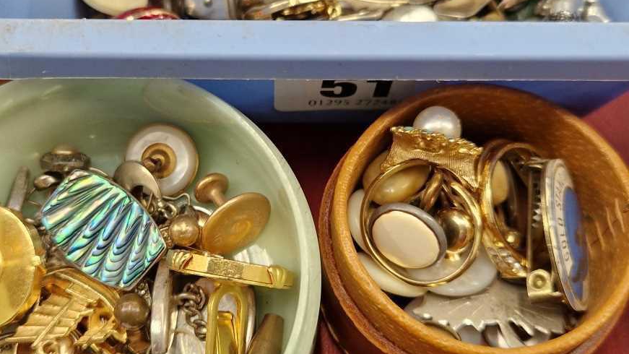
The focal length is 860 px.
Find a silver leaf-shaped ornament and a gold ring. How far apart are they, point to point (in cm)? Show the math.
Silver leaf-shaped ornament: at (493, 312), depth: about 17.1 cm
Gold ring: at (400, 271), depth: about 16.8 cm
Gap in the image plane: about 2.1 cm
Depth gap = 17.1 - 16.8 = 0.3 cm
Distance = sqrt(gap in the image plane^2 + depth gap^2) = sqrt(2.1^2 + 0.3^2) = 2.1 cm
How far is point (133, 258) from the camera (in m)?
0.170
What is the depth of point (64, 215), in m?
0.172
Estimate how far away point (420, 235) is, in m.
0.163
